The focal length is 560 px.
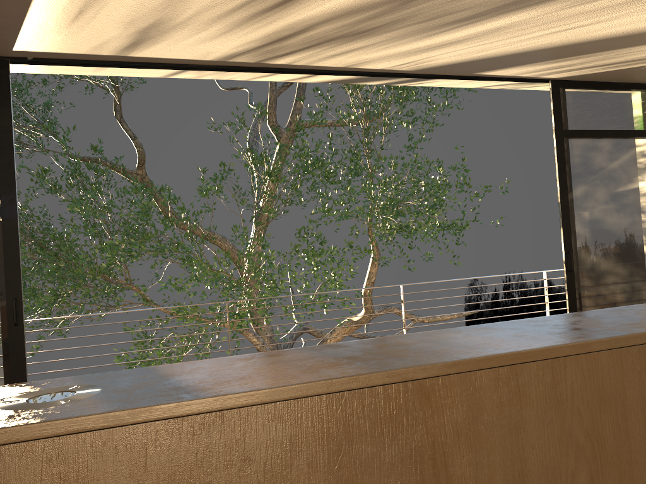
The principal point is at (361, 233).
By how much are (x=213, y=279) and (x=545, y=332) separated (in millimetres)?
6223

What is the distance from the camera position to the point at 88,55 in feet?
11.3

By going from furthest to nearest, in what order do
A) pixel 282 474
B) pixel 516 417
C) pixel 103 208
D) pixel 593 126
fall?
pixel 103 208, pixel 593 126, pixel 516 417, pixel 282 474

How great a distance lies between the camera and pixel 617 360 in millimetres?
1011

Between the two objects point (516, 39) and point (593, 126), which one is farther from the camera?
point (593, 126)

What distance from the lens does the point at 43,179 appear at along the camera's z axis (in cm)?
895

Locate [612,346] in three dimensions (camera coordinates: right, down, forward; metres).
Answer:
(0.45, 0.20, 1.01)

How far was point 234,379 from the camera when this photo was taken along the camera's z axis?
89 centimetres

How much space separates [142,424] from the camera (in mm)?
751

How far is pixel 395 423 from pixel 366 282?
9.83 meters

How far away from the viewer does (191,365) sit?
3.34 ft

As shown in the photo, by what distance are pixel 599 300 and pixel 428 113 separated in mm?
5115

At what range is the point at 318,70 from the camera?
161 inches

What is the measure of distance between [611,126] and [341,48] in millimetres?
2849

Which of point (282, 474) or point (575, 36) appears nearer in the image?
point (282, 474)

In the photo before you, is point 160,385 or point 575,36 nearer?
point 160,385

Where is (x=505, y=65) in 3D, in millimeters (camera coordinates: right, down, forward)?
(1040, -1220, 4033)

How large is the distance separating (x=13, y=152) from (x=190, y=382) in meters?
3.26

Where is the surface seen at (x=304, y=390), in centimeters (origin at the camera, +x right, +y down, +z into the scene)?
(-9, 23, 82)

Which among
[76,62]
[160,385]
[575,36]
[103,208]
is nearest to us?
[160,385]

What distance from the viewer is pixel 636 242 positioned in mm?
4994

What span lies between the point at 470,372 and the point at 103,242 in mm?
10033

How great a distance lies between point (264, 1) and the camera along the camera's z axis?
93.5 inches
